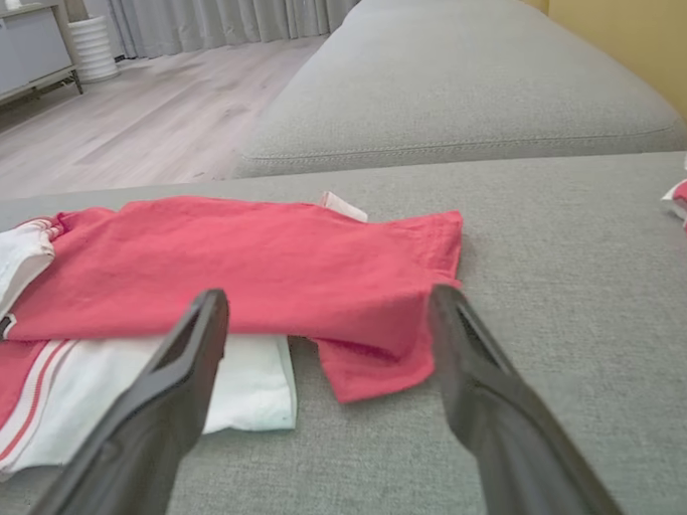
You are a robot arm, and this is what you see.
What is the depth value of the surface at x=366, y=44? Approximately 95.8 centimeters.
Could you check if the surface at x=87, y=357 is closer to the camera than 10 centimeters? no
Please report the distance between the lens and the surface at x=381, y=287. That's 21.2 centimeters.
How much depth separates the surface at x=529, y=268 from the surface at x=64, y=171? Estimated 142.0 centimeters.
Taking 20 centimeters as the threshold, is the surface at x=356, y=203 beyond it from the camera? yes
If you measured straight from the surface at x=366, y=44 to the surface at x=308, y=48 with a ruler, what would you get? About 234.3 centimeters apart.
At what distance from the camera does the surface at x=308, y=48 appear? It's roughly 310.4 centimeters from the lens.
